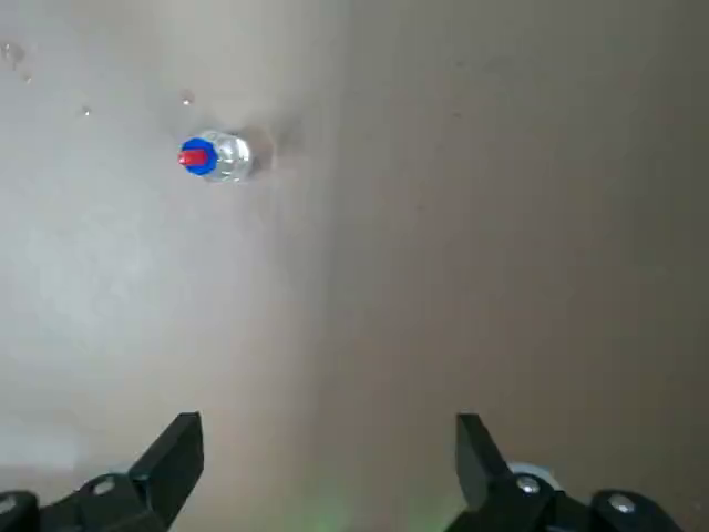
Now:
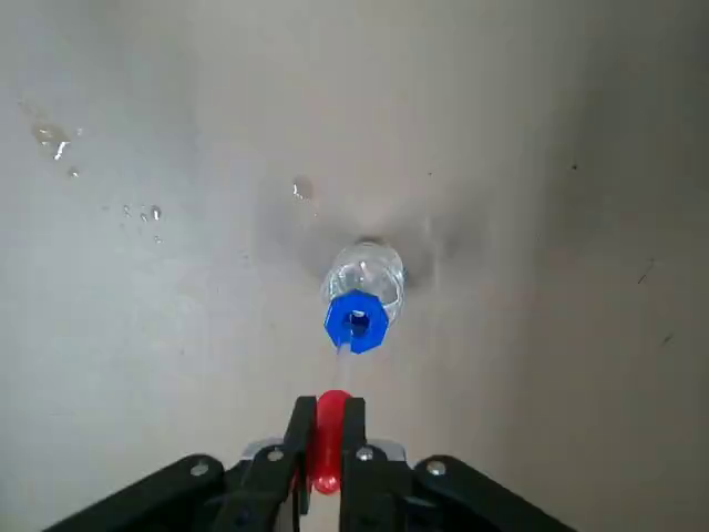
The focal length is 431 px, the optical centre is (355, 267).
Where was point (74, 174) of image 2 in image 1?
[28, 79]
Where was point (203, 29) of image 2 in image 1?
out of view
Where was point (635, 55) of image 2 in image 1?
[388, 24]
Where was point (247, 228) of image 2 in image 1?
[150, 123]
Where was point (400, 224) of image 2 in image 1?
[250, 124]
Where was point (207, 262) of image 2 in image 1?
[121, 146]
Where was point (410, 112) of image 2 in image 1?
[256, 50]
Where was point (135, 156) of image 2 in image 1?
[73, 68]
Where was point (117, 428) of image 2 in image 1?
[49, 273]
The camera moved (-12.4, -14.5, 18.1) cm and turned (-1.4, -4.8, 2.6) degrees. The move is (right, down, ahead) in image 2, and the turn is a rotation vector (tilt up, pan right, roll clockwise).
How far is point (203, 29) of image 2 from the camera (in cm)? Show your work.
Same point in image 1: out of view, so can't triangulate
Depth by eye ≈ 31.2 cm
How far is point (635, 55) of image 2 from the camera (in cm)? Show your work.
Same point in image 1: (388, 24)
Lens distortion: small
With the camera's turn undone = (388, 24) rotated by (1.4, 4.8, -2.6) degrees = (414, 6)
Shift in x = 414 - 635 = -221 px
Pixels from centre = 414 - 355 = 59 px
Depth = (focal length · move right - pixels from centre · move ahead) / shift = (431 · (-12.4) - 59 · 18.1) / (-221) = (-5344.4 - 1067.9) / (-221) = -6412.3 / (-221) = 29.0 cm
